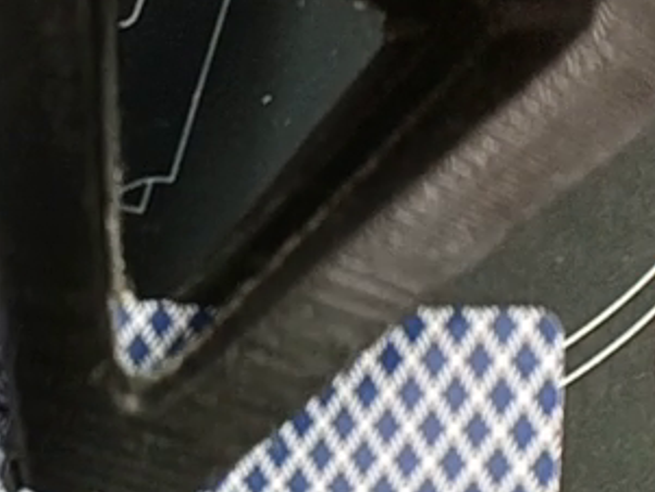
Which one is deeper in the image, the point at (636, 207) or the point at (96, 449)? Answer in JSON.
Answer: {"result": "point at (636, 207)"}
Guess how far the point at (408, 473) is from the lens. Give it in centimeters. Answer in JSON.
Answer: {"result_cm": 6.4}
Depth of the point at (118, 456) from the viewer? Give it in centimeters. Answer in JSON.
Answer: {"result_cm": 6.0}
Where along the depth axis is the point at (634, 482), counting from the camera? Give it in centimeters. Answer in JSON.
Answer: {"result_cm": 14.6}
